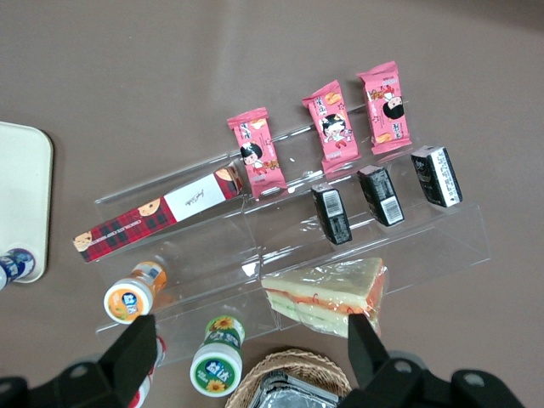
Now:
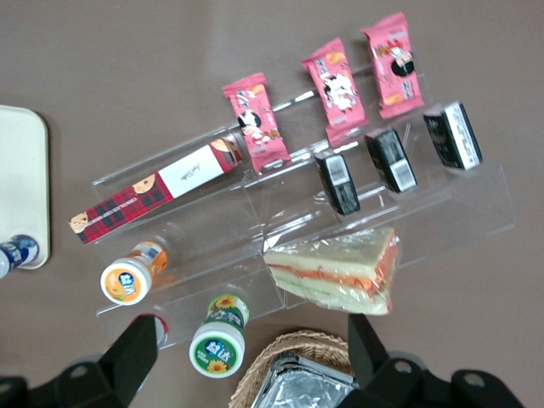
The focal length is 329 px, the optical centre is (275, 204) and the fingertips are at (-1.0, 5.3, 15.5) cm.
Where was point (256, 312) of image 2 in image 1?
[251, 333]
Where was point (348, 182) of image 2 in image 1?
[341, 214]
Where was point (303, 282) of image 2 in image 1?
[298, 307]
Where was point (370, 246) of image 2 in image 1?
[361, 276]
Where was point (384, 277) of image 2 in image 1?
[373, 305]
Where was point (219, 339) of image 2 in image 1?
[219, 360]
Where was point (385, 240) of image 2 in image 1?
[374, 271]
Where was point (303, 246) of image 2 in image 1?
[299, 273]
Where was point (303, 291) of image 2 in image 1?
[298, 316]
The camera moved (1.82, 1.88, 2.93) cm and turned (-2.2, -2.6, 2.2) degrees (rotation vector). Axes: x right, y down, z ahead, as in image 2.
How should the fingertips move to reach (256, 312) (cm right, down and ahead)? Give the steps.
Match in image 1: (251, 333)
Lens distortion: small
Corrected for the turn = (251, 333) rotated by (2.2, 2.6, -2.2) degrees = (271, 319)
Shift in x = 271 − 256 = 15 px
Pixels from centre = 271 − 275 = -4 px
Depth = (focal length × move right − pixels from centre × move ahead) / shift = (329 × 1.82 − (-4) × 2.93) / 15 = (598.78 − (-11.72)) / 15 = 610.5 / 15 = 40.7 cm
Right of the camera = (x − centre x) × depth / focal length = (256 − 275) × 40.7 / 329 = -2.4 cm
Down from the camera = (y − centre y) × depth / focal length = (312 − 204) × 40.7 / 329 = 13.4 cm
Offset = (right, down, depth) − fingertips = (-2.4, 13.4, 40.7) − (-1.0, 5.3, 15.5) = (-1.4, 8.1, 25.2) cm
If I closed now, would that point be between the fingertips? no
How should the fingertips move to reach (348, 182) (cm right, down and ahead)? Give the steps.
Match in image 1: (341, 214)
Lens distortion: small
Corrected for the turn = (341, 214) rotated by (2.2, 2.6, -2.2) degrees = (357, 199)
Shift in y = 199 − 182 = 17 px
Pixels from centre = 199 − 204 = -5 px
Depth = (focal length × move down − pixels from centre × move ahead) / shift = (329 × 1.88 − (-5) × 2.93) / 17 = (618.52 − (-14.65)) / 17 = 633.17 / 17 = 37.2 cm
Right of the camera = (x − centre x) × depth / focal length = (348 − 275) × 37.2 / 329 = 8.3 cm
Down from the camera = (y − centre y) × depth / focal length = (182 − 204) × 37.2 / 329 = -2.5 cm
Offset = (right, down, depth) − fingertips = (8.3, -2.5, 37.2) − (-1.0, 5.3, 15.5) = (9.3, -7.8, 21.7) cm
If I closed now, would that point be between the fingertips? no
